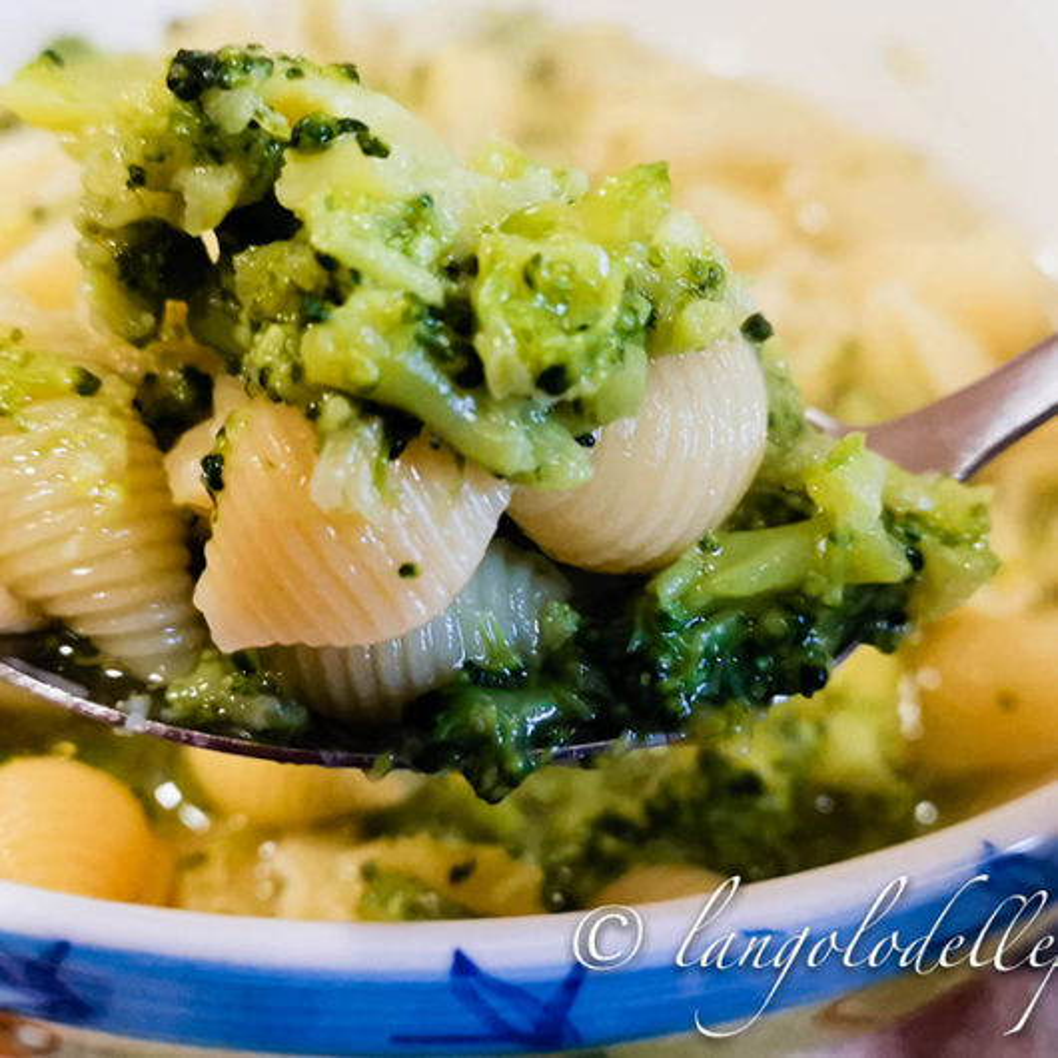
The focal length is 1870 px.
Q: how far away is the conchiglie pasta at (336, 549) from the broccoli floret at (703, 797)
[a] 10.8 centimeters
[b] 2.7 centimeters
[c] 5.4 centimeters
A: [c]
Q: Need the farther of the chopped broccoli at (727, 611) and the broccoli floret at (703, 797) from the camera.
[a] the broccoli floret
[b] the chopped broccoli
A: [a]
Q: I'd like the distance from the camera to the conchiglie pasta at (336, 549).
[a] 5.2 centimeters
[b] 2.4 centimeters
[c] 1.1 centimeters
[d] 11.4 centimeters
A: [d]
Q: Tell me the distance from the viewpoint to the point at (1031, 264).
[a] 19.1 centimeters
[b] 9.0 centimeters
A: [a]
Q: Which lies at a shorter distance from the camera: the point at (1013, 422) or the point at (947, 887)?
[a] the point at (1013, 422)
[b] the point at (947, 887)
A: [b]
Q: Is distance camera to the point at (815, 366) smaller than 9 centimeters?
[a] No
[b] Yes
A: [a]
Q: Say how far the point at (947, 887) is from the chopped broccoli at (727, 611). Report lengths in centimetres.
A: 2.4 centimeters.
